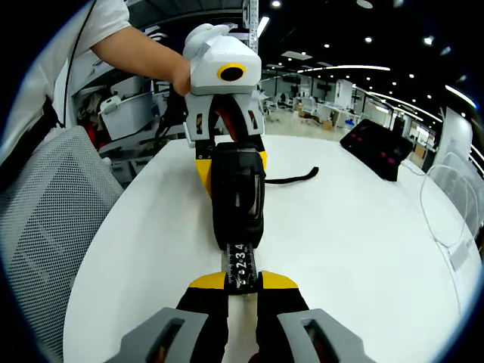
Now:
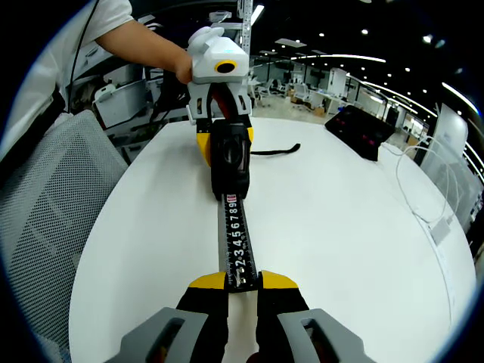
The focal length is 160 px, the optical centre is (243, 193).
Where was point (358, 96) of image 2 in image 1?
[365, 107]
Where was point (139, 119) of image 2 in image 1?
[145, 133]
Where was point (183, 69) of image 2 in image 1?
[181, 79]
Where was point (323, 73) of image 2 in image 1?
[329, 86]
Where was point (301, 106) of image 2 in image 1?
[309, 120]
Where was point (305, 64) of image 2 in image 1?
[311, 77]
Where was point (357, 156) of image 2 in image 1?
[376, 177]
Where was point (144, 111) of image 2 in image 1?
[150, 125]
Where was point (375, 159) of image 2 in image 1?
[394, 180]
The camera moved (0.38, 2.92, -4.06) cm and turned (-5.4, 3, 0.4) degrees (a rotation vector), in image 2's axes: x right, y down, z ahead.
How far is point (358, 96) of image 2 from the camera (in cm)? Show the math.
Match in image 1: (365, 107)
Lens distortion: too large to triangulate
Estimated depth ≈ 353.2 cm
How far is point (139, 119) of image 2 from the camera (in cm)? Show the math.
Match in image 1: (145, 133)
Lens distortion: too large to triangulate
Estimated depth ≈ 83.8 cm
